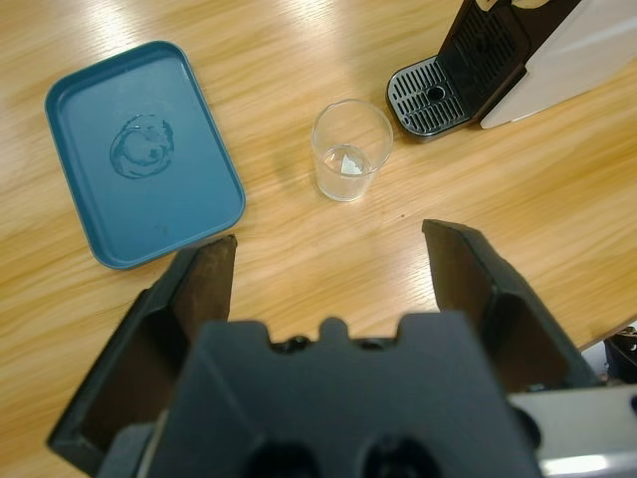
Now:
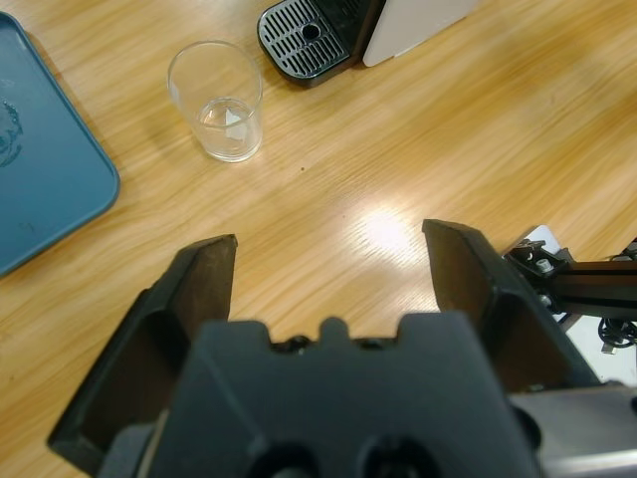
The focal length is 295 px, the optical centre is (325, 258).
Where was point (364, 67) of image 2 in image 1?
[480, 128]
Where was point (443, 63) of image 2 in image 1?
[561, 132]
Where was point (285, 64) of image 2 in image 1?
[406, 120]
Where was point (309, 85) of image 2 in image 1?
[424, 140]
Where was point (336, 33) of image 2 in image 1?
[460, 96]
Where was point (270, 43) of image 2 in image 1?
[396, 101]
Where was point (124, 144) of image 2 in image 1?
[254, 173]
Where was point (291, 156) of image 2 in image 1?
[394, 203]
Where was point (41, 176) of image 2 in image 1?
[182, 189]
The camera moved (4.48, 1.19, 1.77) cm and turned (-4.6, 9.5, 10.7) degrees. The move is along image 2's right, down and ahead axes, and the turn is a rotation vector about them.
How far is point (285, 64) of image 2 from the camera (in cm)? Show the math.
In image 1: (406, 120)
Lens distortion: small
With the camera's turn undone = (406, 120) rotated by (4.6, -9.5, -10.7) degrees = (328, 85)
Parallax in x = 328 − 285 = 43 px
Pixels from centre = 328 − 325 = 3 px
Depth = (focal length × move right − pixels from centre × move ahead) / parallax = (295 × 4.48 − 3 × 1.77) / 43 = (1321.6 − 5.31) / 43 = 1316.29 / 43 = 30.6 cm
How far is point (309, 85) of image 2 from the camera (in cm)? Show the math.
In image 1: (424, 140)
Lens distortion: small
With the camera's turn undone = (424, 140) rotated by (4.6, -9.5, -10.7) degrees = (349, 104)
Parallax in x = 349 − 309 = 40 px
Pixels from centre = 349 − 325 = 24 px
Depth = (focal length × move right − pixels from centre × move ahead) / parallax = (295 × 4.48 − 24 × 1.77) / 40 = (1321.6 − 42.48) / 40 = 1279.12 / 40 = 32.0 cm
